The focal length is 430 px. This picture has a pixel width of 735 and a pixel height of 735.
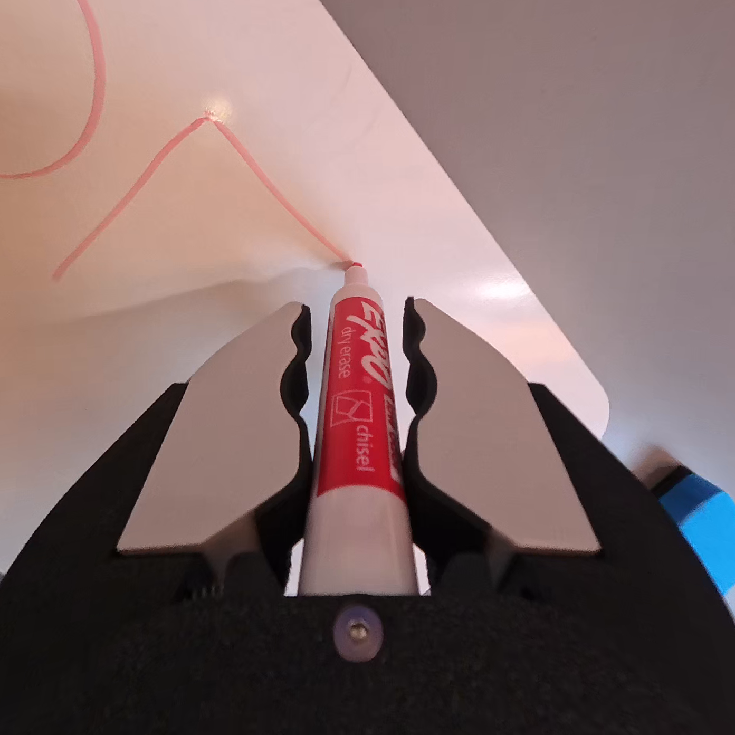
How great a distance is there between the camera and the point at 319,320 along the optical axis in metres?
0.162

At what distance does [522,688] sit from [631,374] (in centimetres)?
17.8

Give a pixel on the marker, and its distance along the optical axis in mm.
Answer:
(359, 420), 83 mm

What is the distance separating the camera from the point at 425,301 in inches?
4.91

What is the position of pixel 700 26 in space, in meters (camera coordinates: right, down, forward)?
(0.126, -0.130, 0.154)

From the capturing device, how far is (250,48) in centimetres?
13.2

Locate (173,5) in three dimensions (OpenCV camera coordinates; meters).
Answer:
(-0.062, -0.116, 0.125)

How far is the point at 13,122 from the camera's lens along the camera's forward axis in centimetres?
12.7

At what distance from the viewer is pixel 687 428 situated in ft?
0.674

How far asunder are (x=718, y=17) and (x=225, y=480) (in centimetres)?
23.3

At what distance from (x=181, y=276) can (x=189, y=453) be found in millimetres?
93

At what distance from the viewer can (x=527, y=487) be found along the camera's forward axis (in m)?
0.073

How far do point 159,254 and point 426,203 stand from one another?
9.9cm

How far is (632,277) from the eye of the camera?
179mm

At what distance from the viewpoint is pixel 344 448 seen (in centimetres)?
7.8
